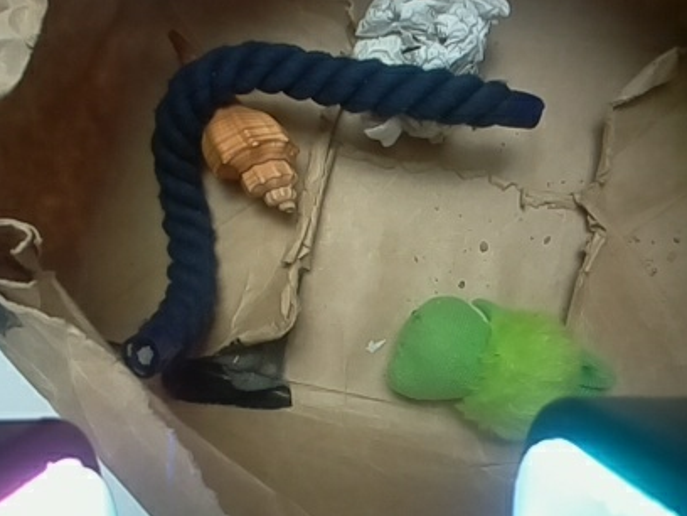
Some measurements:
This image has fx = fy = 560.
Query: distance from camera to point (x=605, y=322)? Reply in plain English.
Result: I'd say 200 mm.
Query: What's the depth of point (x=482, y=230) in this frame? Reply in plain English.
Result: 212 mm or so.
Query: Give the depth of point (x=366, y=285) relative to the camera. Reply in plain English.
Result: Point (x=366, y=285) sits about 210 mm away.
